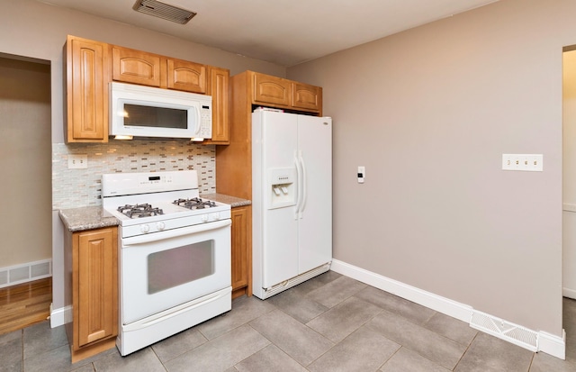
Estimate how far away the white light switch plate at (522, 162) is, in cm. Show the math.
Opposite edges: (501, 162), (543, 162)
Actual size ≈ 29.1 cm
Size in pixels = 543 - 501 = 42 px
Focal length ≈ 300 px
Distance = focal length · actual size / size in pixels = 300 · 29.1 / 42 = 207.9 cm
